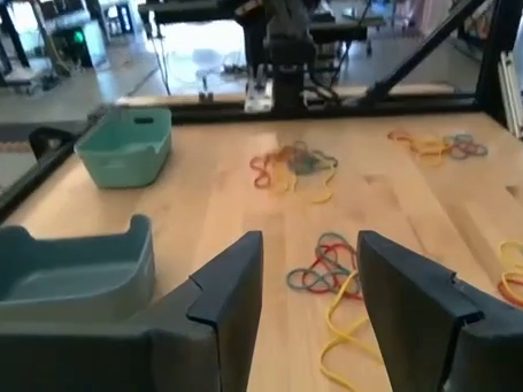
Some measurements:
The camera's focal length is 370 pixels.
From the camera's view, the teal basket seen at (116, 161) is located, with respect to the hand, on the left.
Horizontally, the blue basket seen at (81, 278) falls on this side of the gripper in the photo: left
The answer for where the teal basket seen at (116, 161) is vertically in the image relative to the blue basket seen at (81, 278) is up.
